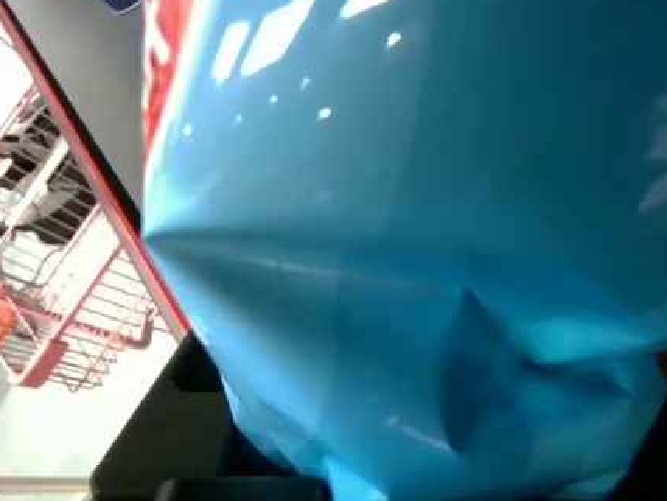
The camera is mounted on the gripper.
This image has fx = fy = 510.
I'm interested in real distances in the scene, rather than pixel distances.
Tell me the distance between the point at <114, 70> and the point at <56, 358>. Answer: approx. 45.9 centimeters
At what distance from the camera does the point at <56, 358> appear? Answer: approx. 70.6 centimeters
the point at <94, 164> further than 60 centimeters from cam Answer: no
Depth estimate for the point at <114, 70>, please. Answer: approx. 41.6 centimeters
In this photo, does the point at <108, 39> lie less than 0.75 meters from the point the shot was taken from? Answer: yes
